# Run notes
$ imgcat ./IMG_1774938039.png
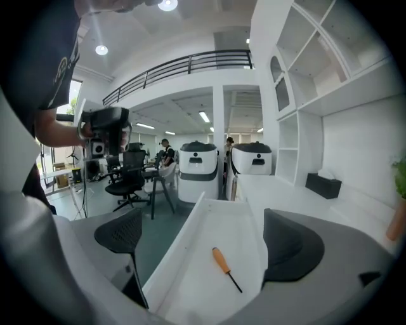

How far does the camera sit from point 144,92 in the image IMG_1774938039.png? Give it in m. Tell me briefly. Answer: Approximately 2.03 m.
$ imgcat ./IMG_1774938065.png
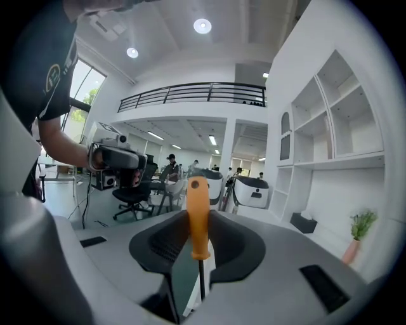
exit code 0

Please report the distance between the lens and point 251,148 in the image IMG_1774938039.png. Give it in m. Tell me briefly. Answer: Roughly 1.10 m.
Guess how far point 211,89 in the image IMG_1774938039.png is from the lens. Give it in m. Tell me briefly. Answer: About 1.82 m.
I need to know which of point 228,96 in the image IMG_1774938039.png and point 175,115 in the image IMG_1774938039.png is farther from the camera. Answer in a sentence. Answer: Point 175,115 in the image IMG_1774938039.png sits farther back.
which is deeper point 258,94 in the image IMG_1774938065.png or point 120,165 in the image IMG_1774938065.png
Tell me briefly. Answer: Point 258,94 in the image IMG_1774938065.png.
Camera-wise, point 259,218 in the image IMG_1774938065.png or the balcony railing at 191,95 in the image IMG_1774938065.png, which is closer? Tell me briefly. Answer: Point 259,218 in the image IMG_1774938065.png.
